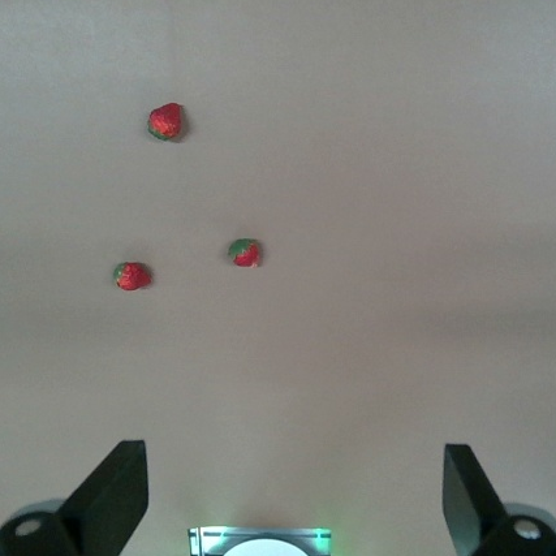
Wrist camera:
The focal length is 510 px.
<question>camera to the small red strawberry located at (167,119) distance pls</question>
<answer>50.3 cm</answer>
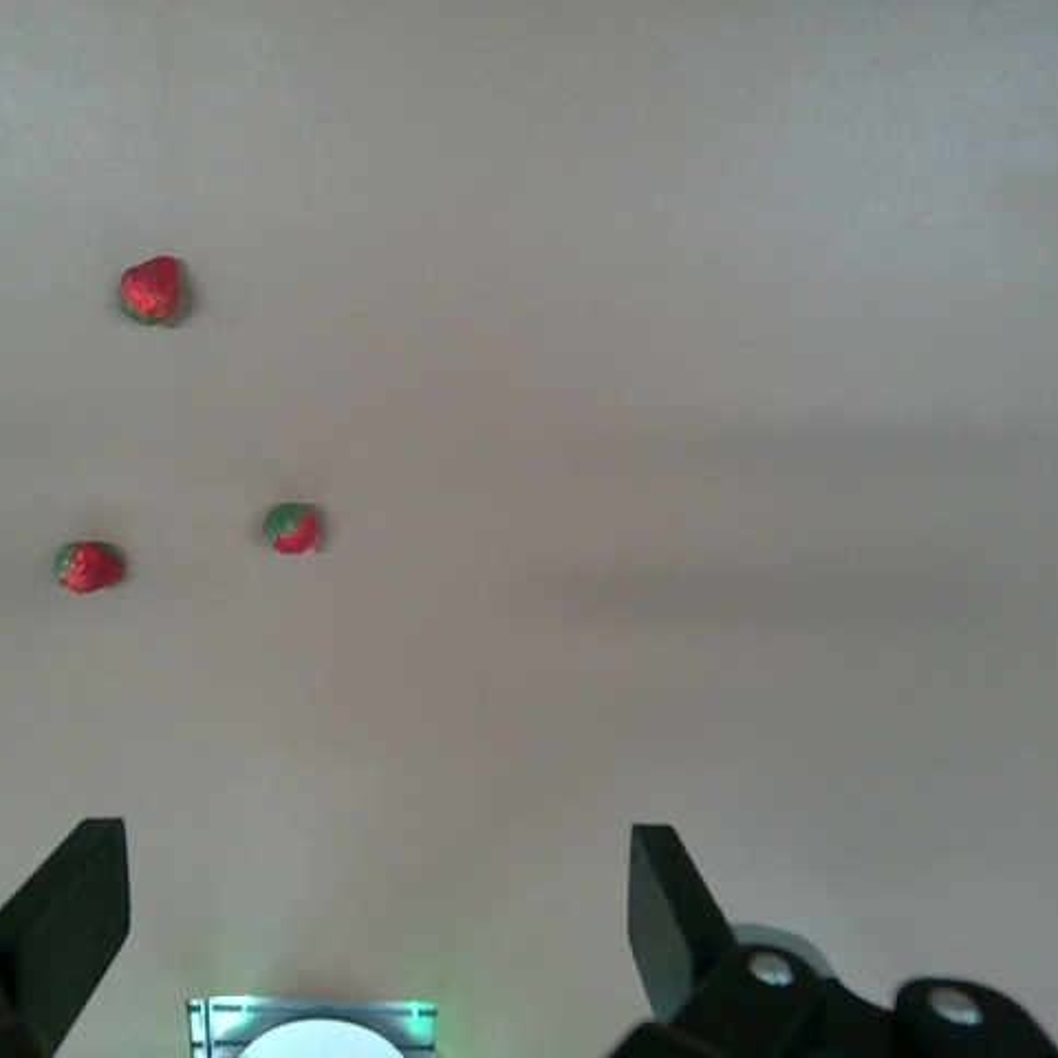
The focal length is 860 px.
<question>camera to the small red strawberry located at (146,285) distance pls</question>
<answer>45.9 cm</answer>
